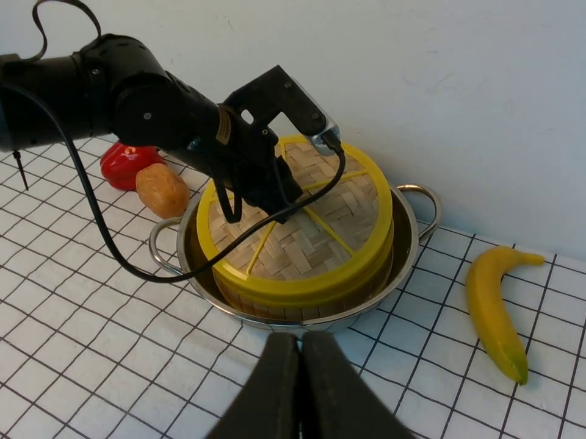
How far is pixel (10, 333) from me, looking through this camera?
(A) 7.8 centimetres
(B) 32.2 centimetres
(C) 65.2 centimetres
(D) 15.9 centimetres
(C) 65.2 centimetres
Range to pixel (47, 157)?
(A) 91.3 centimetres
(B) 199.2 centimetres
(A) 91.3 centimetres
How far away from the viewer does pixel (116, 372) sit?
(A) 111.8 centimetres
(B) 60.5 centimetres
(B) 60.5 centimetres
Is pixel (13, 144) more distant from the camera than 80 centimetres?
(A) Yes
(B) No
(B) No
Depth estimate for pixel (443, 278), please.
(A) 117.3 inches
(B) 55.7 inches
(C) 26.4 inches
(C) 26.4 inches
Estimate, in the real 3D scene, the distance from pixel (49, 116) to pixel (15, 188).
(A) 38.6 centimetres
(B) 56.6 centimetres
(B) 56.6 centimetres
